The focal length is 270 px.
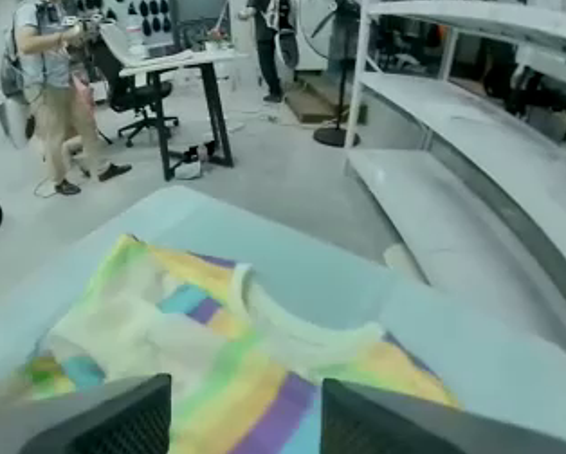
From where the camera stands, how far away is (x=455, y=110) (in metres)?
0.967

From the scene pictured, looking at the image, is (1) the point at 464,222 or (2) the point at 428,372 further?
(1) the point at 464,222

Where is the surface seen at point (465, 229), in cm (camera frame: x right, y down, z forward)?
(84.6, 0.2, 116.6)

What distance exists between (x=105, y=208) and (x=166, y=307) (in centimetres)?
164.0

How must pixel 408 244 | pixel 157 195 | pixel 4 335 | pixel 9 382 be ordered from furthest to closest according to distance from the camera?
1. pixel 408 244
2. pixel 157 195
3. pixel 4 335
4. pixel 9 382

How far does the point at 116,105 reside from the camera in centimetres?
215.6

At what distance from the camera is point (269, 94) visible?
3.355 m

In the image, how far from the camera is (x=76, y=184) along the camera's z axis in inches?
69.58

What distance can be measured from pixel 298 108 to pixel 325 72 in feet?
5.617

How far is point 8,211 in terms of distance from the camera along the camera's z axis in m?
1.502

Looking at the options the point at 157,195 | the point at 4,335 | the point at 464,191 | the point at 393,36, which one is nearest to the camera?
the point at 4,335

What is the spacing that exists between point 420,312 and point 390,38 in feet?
17.559

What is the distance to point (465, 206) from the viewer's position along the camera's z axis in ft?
4.294

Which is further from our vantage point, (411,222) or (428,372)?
(411,222)

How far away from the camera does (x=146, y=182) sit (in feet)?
5.760

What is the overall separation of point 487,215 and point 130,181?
2.234 meters

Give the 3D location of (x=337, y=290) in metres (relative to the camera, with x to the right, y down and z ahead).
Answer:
(0.059, 0.067, 0.283)

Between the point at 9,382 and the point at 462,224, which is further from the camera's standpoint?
the point at 462,224

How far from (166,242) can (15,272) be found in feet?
4.974

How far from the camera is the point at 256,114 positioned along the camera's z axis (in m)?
2.906

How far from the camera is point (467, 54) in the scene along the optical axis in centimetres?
437.8

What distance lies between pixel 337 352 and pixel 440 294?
0.464ft

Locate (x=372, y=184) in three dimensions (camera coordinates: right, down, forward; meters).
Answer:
(0.480, -0.229, 1.452)
